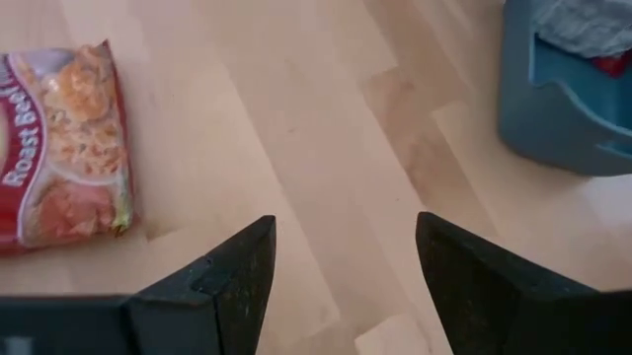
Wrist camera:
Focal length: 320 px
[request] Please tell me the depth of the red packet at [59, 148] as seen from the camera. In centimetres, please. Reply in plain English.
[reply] By my estimate, the red packet at [59, 148] is 17.8 centimeters from the camera.
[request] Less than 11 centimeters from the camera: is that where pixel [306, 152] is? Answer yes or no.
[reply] No
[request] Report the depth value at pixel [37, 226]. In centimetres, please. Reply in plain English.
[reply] Pixel [37, 226] is at a depth of 16.6 centimeters.
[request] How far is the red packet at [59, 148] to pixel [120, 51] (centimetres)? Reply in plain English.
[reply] The estimated distance from pixel [120, 51] to the red packet at [59, 148] is 9.8 centimeters.
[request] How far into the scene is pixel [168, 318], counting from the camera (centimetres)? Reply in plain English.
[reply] Pixel [168, 318] has a depth from the camera of 4.3 centimeters.
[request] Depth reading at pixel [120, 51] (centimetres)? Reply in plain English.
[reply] The range from the camera to pixel [120, 51] is 23.8 centimeters.
